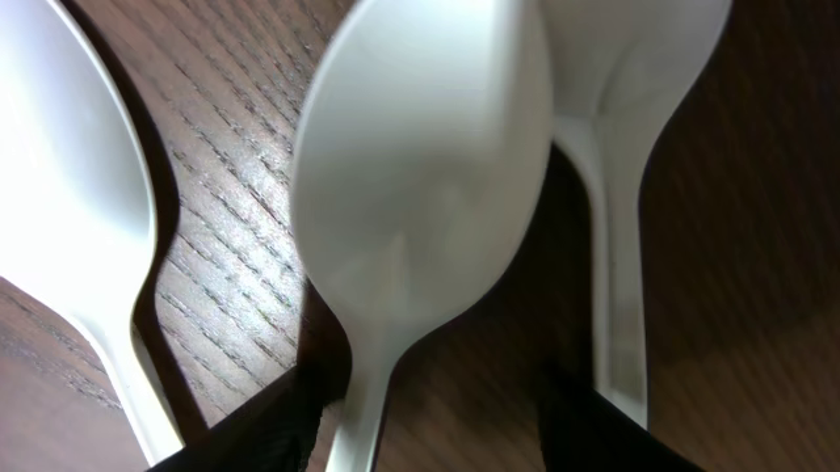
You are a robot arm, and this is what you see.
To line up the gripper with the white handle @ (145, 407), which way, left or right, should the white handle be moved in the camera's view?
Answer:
Right
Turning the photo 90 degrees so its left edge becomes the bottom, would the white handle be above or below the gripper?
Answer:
Below
